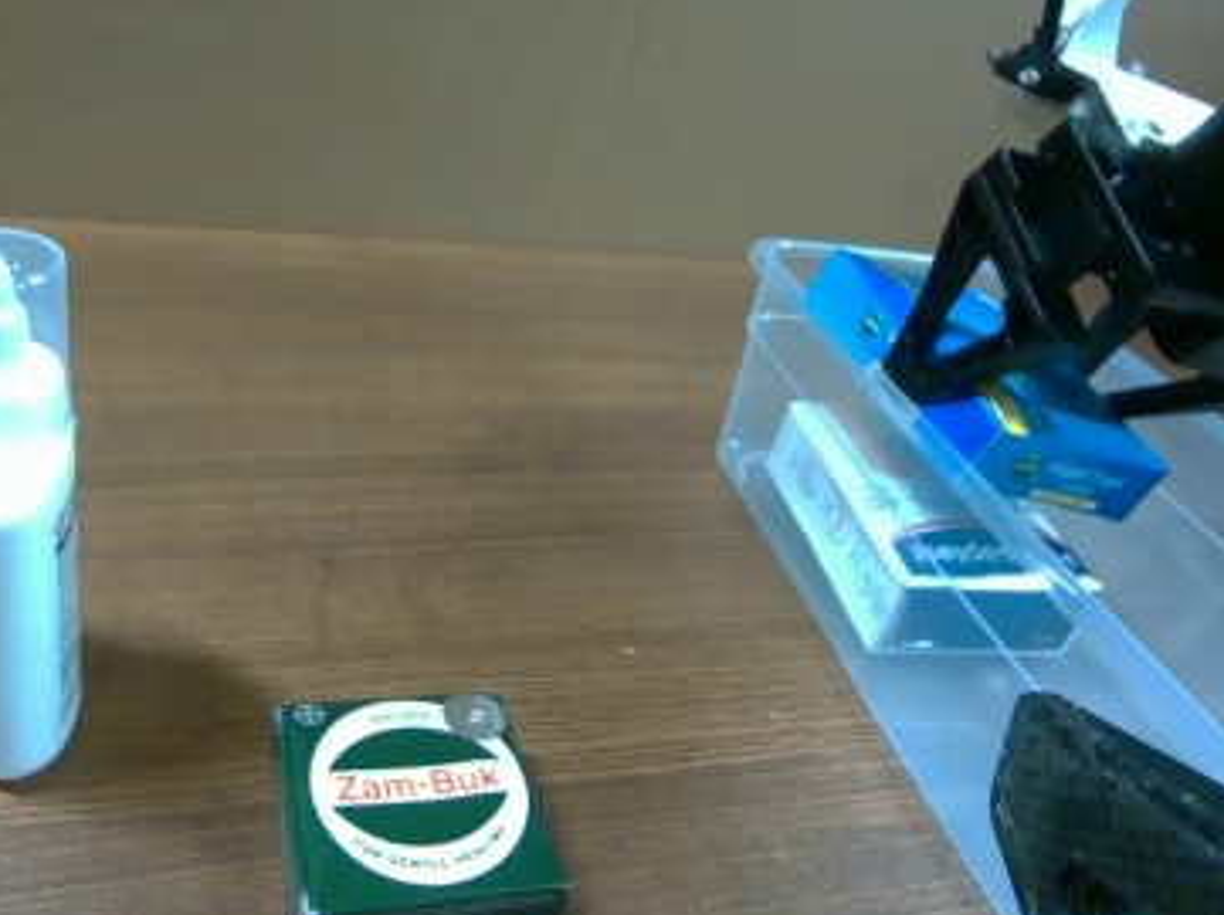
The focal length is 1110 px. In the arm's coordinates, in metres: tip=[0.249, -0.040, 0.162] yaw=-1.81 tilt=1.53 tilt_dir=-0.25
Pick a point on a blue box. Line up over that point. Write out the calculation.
Blue box: at (1039, 438)
Spot straight below the gripper: below the image
Offset right in the image ≈ 0.197 m
Offset up in the image ≈ 0.229 m
Image right, in the arm's axes = (cos(yaw), sin(yaw)) = (cos(-1.81), sin(-1.81)) = (-0.237, -0.972)
Image up, in the arm's axes = (-sin(yaw), cos(yaw)) = (0.972, -0.237)
Move = offset right × image right + offset up × image up = 0.197 × (-0.237, -0.972) + 0.229 × (0.972, -0.237) = (0.176, -0.246) m
Target = tip + move = (0.249, -0.040) + (0.176, -0.246) = (0.425, -0.286) m
Length of the move = √(0.176² + (-0.246)²) = 0.302 m
Lined up already (within 0.02 m)? 0.302 ≥ 0.02, so no
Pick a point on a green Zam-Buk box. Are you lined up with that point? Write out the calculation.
Green Zam-Buk box: at (428, 879)
Spot straight below the gripper: below the image
Offset right in the image ≈ 0.017 m
Offset up in the image ≈ 0.101 m
Image right, in the arm's axes = (cos(yaw), sin(yaw)) = (cos(-1.81), sin(-1.81)) = (-0.237, -0.972)
Image up, in the arm's axes = (-sin(yaw), cos(yaw)) = (0.972, -0.237)
Move = offset right × image right + offset up × image up = 0.017 × (-0.237, -0.972) + 0.101 × (0.972, -0.237) = (0.094, -0.040) m
Target = tip + move = (0.249, -0.040) + (0.094, -0.040) = (0.343, -0.080) m
Length of the move = √(0.094² + (-0.040)²) = 0.102 m
Lined up (within 0.02 m)? 0.102 ≥ 0.02, so no
